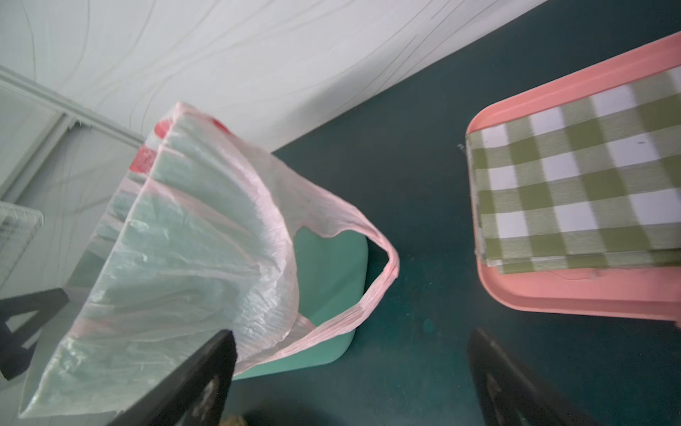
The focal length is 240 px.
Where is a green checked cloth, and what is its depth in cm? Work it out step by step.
Pixel: (575, 184)
Edge pixels: (573, 101), (581, 267)
Apparent span = √((581 − 573)² + (267 − 101)²) = 166 px
Actual span ≈ 15.6 cm
Distance = focal length × actual span ÷ apparent span = 240 × 15.6 ÷ 166 = 22.6 cm
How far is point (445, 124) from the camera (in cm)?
34.8
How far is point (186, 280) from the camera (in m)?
0.162
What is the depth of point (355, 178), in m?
0.427
